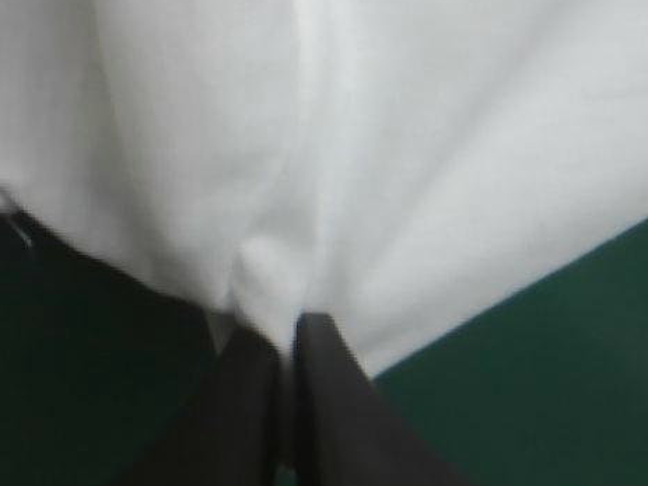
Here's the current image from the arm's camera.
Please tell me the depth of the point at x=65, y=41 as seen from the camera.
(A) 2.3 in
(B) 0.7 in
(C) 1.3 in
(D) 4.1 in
(D)
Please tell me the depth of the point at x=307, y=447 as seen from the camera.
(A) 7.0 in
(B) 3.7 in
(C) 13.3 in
(B)
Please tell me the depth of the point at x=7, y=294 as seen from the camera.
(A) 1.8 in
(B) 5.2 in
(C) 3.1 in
(B)
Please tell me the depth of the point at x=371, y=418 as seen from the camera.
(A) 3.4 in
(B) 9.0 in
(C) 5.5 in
(A)
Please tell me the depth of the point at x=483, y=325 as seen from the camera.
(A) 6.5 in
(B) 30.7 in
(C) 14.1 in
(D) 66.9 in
(A)
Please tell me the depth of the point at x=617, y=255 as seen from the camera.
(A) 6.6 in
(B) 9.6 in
(A)
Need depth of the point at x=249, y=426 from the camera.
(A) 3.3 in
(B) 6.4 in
(A)
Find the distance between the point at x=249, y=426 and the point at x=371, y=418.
0.6 in
